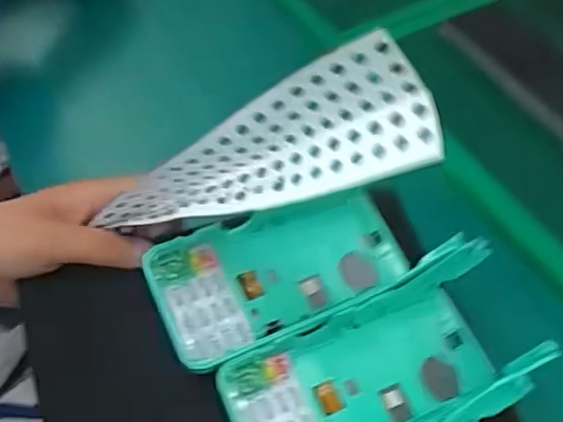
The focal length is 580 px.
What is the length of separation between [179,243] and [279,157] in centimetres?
8.2

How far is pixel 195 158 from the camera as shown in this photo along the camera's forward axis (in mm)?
300

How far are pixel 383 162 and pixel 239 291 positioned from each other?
126mm

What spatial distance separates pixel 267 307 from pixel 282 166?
0.089m

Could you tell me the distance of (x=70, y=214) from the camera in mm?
331

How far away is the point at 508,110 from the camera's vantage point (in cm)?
51.9

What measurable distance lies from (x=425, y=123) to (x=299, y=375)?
155mm

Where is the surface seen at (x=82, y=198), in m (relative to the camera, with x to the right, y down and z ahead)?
(-0.111, -0.007, 0.336)

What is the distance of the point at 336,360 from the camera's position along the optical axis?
1.077 ft

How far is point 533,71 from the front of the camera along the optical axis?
1.707ft

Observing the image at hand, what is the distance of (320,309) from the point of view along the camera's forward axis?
1.124 feet

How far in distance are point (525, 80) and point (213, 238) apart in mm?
341

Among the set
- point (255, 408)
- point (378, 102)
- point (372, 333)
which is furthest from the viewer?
point (372, 333)

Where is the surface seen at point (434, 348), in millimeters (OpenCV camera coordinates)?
(92, 83, 348)

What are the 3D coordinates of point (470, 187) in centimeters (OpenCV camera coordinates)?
(13.7, -1.7, 41.5)

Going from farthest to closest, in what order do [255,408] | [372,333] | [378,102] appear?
[372,333], [255,408], [378,102]

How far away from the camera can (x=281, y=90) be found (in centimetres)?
26.9

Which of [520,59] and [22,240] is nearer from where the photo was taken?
[22,240]

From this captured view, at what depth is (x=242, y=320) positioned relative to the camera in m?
0.331

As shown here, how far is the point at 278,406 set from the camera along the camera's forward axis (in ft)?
1.013

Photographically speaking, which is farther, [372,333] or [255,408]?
[372,333]

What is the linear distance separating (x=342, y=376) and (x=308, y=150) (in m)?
0.129

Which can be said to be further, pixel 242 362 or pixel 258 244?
pixel 258 244
